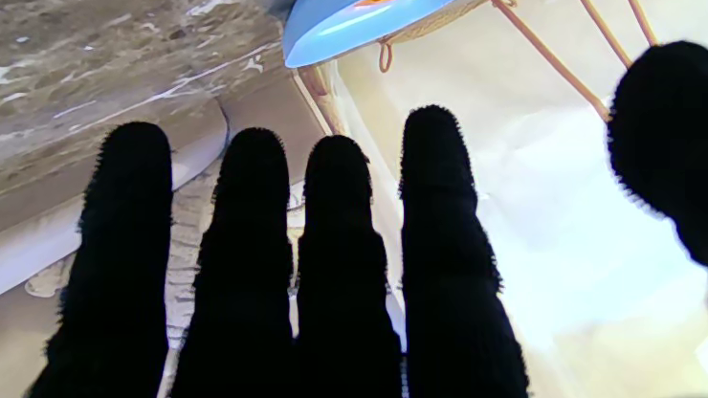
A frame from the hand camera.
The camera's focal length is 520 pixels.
the spot at (x=564, y=298) z distance from camera	634mm
distance between the spot at (x=571, y=390) and the spot at (x=564, y=298)	99mm
farther from viewpoint the spot at (x=569, y=96) vs the spot at (x=375, y=23)	the spot at (x=569, y=96)
d_depth(the spot at (x=522, y=6), the spot at (x=75, y=95))	408mm
closest between the spot at (x=571, y=390) and the spot at (x=55, y=220)	the spot at (x=55, y=220)
the spot at (x=522, y=6) to the spot at (x=375, y=23) dist	415mm
spatial distance the spot at (x=55, y=220) to the spot at (x=75, y=95)	284mm
